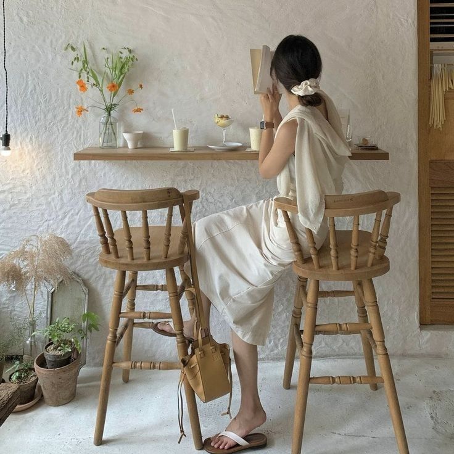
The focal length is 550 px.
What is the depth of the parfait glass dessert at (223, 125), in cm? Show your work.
Edges: (215, 114), (225, 144)
Real span ≈ 14.9 cm
Span in the image = √((225 − 215)² + (144 − 114)²) = 32 px
Depth = focal length × real span ÷ span in the image = 550 × 14.9 ÷ 32 = 256.1 cm
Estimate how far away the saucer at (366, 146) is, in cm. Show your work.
Edges: (355, 146), (377, 146)
Real span ≈ 10.3 cm
Span in the image = 377 − 355 = 22 px
Depth = focal length × real span ÷ span in the image = 550 × 10.3 ÷ 22 = 257.5 cm
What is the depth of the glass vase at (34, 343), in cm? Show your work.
Edges: (35, 321), (24, 359)
Real span ≈ 20.0 cm
Span in the image = √((35 − 24)² + (359 − 321)²) = 40 px
Depth = focal length × real span ÷ span in the image = 550 × 20.0 ÷ 40 = 275.0 cm
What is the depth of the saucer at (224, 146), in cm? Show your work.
Edges: (207, 146), (242, 146)
Real span ≈ 15.8 cm
Span in the image = 242 − 207 = 35 px
Depth = focal length × real span ÷ span in the image = 550 × 15.8 ÷ 35 = 248.3 cm
